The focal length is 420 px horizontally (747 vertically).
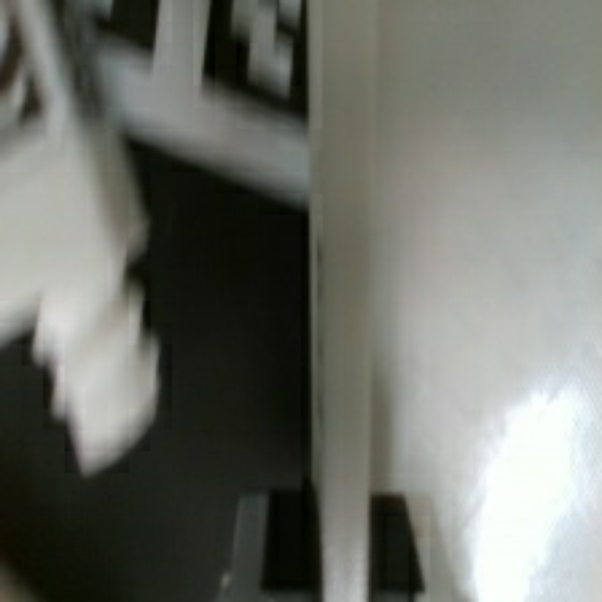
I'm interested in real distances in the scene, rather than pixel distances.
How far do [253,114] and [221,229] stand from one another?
0.022m

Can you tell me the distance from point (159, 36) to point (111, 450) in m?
0.074

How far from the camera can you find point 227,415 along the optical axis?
0.454 ft

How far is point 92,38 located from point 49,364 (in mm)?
57

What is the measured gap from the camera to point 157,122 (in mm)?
127

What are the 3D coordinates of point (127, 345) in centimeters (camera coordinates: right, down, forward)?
(-5.6, 0.9, 13.3)

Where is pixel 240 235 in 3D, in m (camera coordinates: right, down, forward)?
(-0.020, -0.011, 0.133)

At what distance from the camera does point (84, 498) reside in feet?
0.449

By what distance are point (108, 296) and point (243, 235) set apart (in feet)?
0.139

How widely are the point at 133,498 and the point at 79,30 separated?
0.082 meters

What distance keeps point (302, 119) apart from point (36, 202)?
0.080 metres

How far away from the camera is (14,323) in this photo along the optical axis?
128mm

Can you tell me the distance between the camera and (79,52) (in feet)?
0.404

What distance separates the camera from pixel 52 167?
0.411 ft

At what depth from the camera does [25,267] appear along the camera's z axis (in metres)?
0.127

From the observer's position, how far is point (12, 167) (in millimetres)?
124

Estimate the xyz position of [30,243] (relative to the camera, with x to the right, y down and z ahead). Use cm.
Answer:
(-8.2, -0.9, 12.7)

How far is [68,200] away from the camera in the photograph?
0.416 ft
